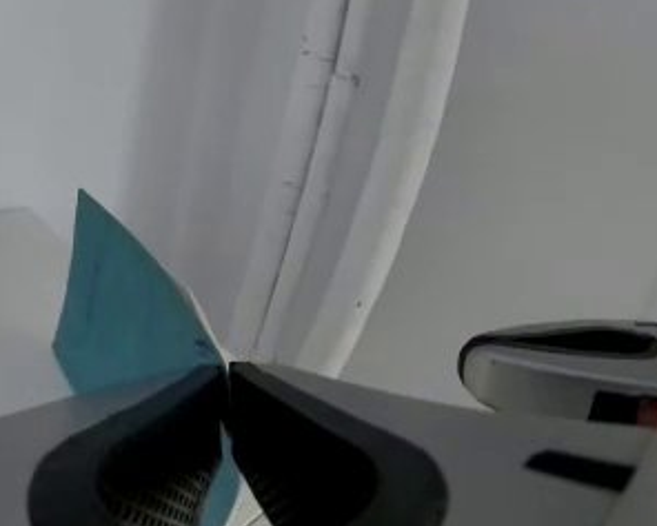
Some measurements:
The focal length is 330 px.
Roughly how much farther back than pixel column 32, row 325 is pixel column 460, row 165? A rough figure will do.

40 cm

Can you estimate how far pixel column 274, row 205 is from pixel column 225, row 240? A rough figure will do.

34 cm

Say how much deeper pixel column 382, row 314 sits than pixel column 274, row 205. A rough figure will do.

19 cm

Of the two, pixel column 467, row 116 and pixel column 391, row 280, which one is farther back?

Pixel column 391, row 280

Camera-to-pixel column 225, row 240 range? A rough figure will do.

88 cm

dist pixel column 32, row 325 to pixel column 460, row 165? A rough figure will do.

72 cm

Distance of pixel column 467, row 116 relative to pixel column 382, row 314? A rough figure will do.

44 cm

